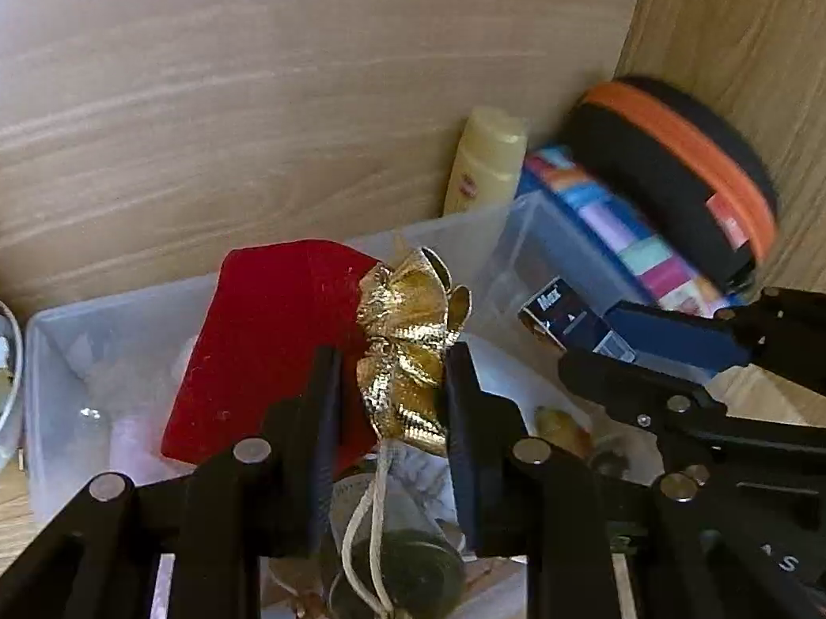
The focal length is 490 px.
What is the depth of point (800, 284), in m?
0.24
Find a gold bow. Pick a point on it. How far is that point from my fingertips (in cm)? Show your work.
Where the fingertips would meet: at (394, 365), depth: about 13.1 cm
Gold bow: at (410, 315), depth: about 12.1 cm
Ahead = object depth - fingertip depth = 12.1 - 13.1 = -1.0 cm
Right of the fingertips: about 0.4 cm
Down from the fingertips: about -1.5 cm
Distance = sqrt(ahead^2 + right^2 + down^2) = sqrt((-1.0)^2 + 0.4^2 + (-1.5)^2) = 1.8 cm
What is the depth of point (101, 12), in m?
0.15
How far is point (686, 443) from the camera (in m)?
0.11
